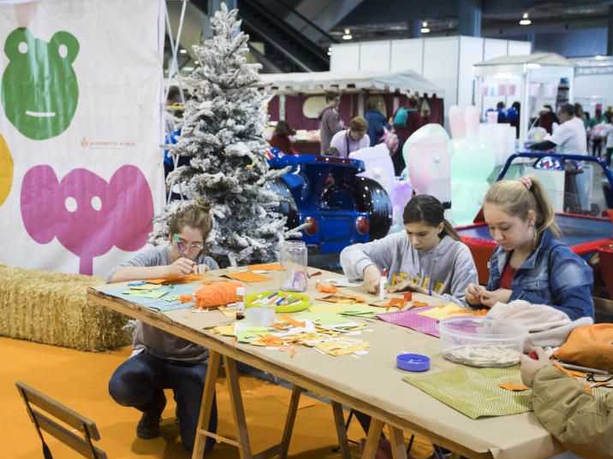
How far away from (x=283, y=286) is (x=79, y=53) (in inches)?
139

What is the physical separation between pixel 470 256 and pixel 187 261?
138 cm

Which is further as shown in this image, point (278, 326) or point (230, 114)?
point (230, 114)

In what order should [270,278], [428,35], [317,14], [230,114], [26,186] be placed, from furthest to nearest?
[428,35], [317,14], [26,186], [230,114], [270,278]

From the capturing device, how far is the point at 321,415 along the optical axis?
4.31 meters

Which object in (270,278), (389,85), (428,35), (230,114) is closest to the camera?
(270,278)

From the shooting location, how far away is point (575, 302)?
117 inches

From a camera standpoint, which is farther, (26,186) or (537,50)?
(537,50)

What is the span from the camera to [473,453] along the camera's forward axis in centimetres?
182

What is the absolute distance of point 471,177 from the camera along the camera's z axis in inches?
336

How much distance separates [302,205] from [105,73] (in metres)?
2.68

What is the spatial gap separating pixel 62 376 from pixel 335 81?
9.66 m

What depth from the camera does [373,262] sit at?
3.80m

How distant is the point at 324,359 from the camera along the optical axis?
247 cm

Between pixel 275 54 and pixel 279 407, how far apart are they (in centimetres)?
1936

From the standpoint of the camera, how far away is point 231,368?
3.08 meters

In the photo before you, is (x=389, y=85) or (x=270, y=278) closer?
(x=270, y=278)

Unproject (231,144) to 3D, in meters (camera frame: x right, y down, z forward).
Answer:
(-0.51, -0.58, 5.07)

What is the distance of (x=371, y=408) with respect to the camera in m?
2.13

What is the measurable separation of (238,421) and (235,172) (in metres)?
2.34

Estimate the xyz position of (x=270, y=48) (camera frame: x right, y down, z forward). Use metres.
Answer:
(-1.10, -5.50, 22.78)

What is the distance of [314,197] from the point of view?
26.1 feet

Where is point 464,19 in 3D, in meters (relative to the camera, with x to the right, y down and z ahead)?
(5.47, -7.30, 26.16)
